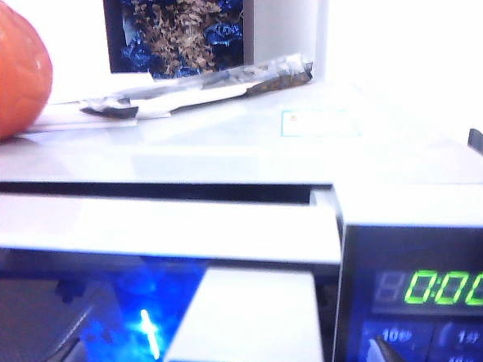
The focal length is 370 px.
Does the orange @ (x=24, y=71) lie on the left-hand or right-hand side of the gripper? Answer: left
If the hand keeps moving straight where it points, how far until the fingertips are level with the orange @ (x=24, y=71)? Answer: approximately 11.8 centimetres
